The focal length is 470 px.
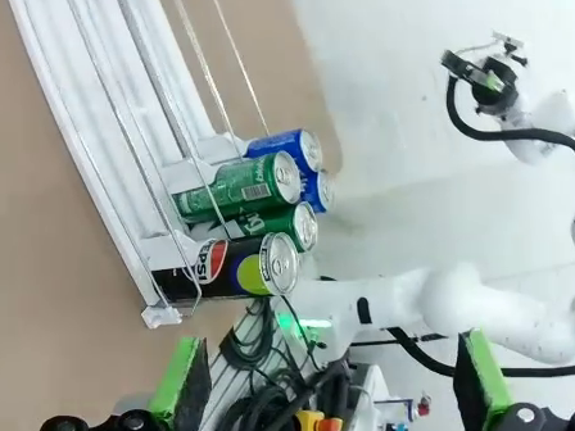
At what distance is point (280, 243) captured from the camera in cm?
39.8

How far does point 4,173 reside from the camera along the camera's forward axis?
322 millimetres

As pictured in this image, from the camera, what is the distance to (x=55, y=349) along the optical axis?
33.9 cm

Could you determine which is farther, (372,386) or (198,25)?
(372,386)

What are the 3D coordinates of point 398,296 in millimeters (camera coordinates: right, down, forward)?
(217, 159, 884)

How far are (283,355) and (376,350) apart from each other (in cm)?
127.7

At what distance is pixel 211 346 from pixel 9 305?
0.262 meters

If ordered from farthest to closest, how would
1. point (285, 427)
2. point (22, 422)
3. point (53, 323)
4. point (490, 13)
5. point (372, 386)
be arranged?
point (490, 13)
point (372, 386)
point (285, 427)
point (53, 323)
point (22, 422)

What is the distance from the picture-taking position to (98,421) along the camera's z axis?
35.9 cm

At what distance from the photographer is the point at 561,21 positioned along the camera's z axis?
137.4 cm

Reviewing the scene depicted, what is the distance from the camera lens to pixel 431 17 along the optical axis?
156.0 cm

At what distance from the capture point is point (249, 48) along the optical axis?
2.365 feet

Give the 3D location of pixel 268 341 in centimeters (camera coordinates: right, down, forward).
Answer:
(-3.4, 24.4, 87.5)

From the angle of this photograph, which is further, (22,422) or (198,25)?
(198,25)

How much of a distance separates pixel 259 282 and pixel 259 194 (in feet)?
0.299

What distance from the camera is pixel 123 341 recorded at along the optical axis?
0.408m

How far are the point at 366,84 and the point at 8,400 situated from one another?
1712 mm

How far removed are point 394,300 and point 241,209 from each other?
1.734ft

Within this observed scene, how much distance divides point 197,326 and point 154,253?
4.64 inches

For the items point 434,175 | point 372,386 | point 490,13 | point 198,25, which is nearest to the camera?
point 198,25

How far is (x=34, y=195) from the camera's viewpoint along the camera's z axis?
0.345 m

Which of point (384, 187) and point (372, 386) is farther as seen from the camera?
point (384, 187)

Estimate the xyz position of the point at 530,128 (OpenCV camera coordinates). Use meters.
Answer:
(0.449, -0.155, 0.766)
